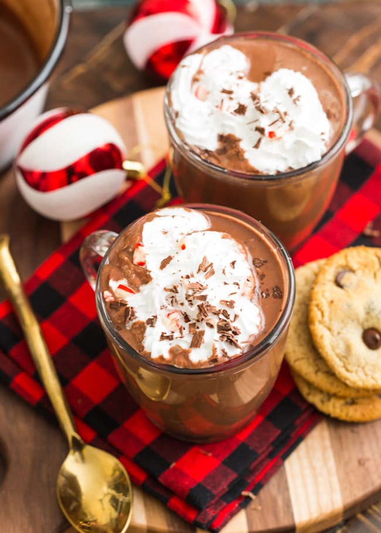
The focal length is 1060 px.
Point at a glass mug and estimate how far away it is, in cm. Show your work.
Location: (208, 386)
Edge pixels: (143, 219), (229, 435)
Apparent span = √((229 - 143)² + (435 - 219)²) = 232 px
Physical span ≈ 10.7 cm
Depth = focal length × physical span / apparent span = 1060 × 10.7 / 232 = 48.9 cm
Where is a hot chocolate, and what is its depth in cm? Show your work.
Location: (194, 315)
Edge pixels: (169, 208), (222, 437)
Apparent span = √((222 - 169)² + (437 - 208)²) = 235 px
Physical span ≈ 10.5 cm
Depth = focal length × physical span / apparent span = 1060 × 10.5 / 235 = 47.4 cm
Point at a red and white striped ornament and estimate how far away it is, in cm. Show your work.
Location: (70, 164)
Edge pixels: (31, 206), (108, 122)
Apparent span = √((108 - 31)² + (206 - 122)²) = 114 px
Physical span ≈ 6.2 cm
Depth = focal length × physical span / apparent span = 1060 × 6.2 / 114 = 57.6 cm
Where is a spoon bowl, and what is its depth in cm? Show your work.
Location: (94, 491)
Edge pixels: (74, 444), (113, 532)
Apparent span = √((113 - 74)² + (532 - 444)²) = 96 px
Physical span ≈ 4.7 cm
Depth = focal length × physical span / apparent span = 1060 × 4.7 / 96 = 51.9 cm
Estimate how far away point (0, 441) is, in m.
0.534
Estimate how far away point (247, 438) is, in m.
0.529
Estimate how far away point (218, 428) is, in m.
0.514
